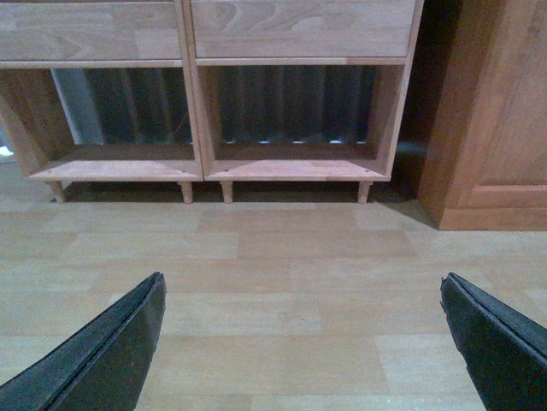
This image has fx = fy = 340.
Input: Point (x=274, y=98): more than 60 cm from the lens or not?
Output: Yes.
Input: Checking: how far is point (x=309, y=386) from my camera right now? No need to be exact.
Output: 62 cm.
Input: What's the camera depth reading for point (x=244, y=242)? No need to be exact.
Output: 97 cm.
